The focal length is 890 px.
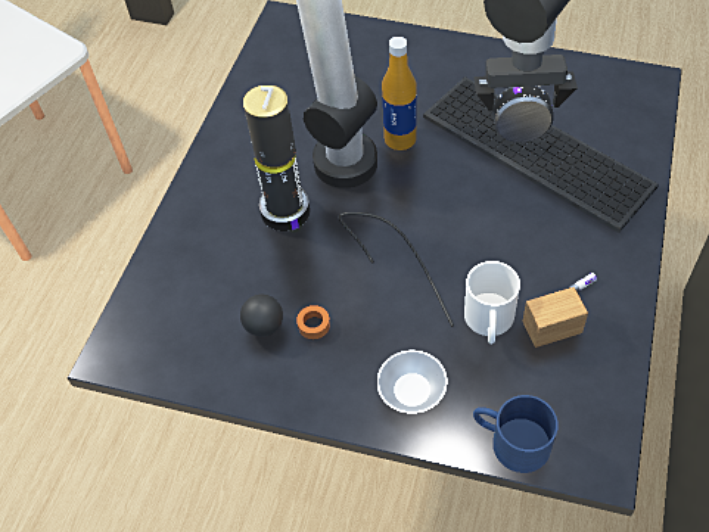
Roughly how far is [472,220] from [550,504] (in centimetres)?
82.7

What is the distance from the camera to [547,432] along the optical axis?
4.217 ft

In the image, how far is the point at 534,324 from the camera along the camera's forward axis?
135.1 cm

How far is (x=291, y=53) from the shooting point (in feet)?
5.894

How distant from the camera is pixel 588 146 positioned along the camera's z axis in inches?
62.77

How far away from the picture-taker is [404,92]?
151.7 centimetres

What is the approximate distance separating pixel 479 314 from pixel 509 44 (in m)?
0.423

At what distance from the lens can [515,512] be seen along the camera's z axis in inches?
78.99

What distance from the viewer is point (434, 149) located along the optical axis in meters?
1.630

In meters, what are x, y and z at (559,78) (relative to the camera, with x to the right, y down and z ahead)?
(0.278, -0.254, 1.182)

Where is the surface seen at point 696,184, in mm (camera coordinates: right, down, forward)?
(997, -236, 2513)

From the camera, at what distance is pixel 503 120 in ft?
4.067

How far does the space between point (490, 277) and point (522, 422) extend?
0.237 metres

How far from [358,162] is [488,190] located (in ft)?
0.776

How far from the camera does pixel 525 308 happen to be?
1373 mm

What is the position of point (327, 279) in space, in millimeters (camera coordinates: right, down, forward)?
(-43, 22, 1479)
